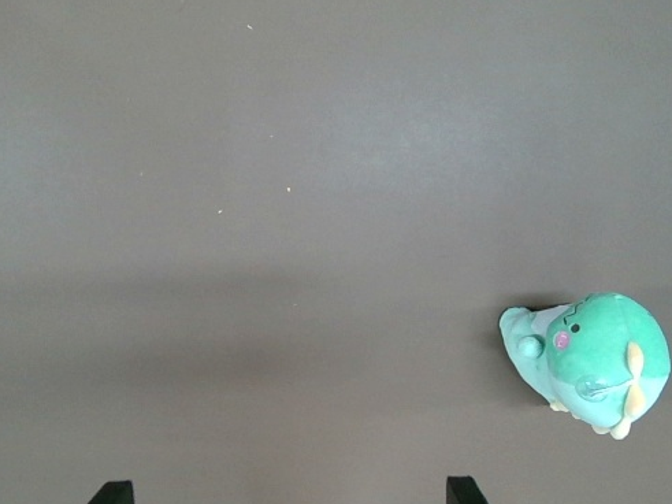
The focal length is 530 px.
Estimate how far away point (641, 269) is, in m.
0.614
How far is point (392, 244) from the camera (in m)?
0.615
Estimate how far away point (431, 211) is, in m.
0.607
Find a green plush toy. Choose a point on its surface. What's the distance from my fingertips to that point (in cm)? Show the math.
Where the fingertips would meet: pixel (291, 488), depth ~ 16.4 cm
Green plush toy: pixel (589, 359), depth ~ 46.2 cm
Forward = object depth - fingertip depth = 46.2 - 16.4 = 29.8 cm
Right of the fingertips ~ 24.1 cm
Down from the fingertips ~ -0.3 cm
Distance = sqrt(forward**2 + right**2 + down**2) = sqrt(29.8**2 + 24.1**2 + (-0.3)**2) = 38.3 cm
